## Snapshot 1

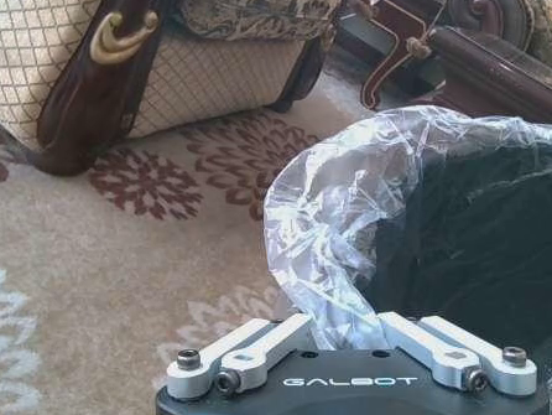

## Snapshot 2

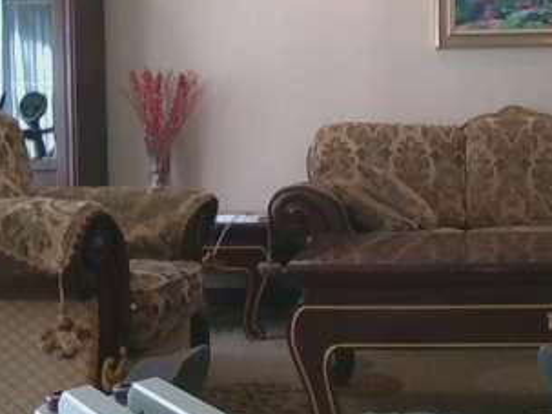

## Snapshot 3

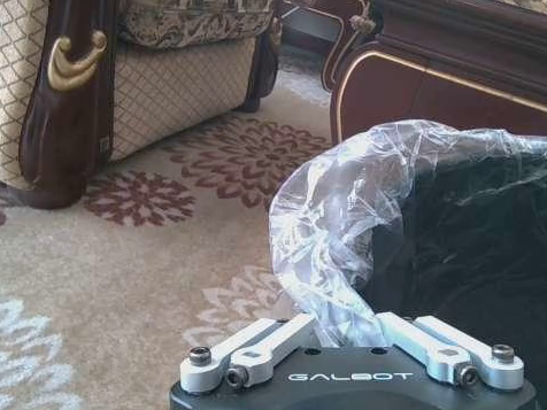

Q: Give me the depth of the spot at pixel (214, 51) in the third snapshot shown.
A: Around 113.0 cm.
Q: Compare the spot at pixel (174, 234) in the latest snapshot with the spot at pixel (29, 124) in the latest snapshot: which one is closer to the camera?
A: The spot at pixel (29, 124) in the latest snapshot sits closer.
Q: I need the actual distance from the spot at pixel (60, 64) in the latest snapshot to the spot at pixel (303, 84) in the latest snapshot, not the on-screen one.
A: Around 140.5 cm, point to point.
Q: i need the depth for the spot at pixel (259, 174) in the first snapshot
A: Approximately 116.5 cm.
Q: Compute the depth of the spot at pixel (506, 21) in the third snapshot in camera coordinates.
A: Close to 52.2 cm.
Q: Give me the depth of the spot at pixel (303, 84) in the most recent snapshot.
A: 199.7 cm.
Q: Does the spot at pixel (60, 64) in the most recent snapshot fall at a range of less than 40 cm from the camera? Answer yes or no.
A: no
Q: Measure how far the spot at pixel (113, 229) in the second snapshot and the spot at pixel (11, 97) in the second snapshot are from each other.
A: approx 223.8 cm
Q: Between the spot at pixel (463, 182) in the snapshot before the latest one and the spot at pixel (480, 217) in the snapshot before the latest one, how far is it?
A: Around 24.6 cm.
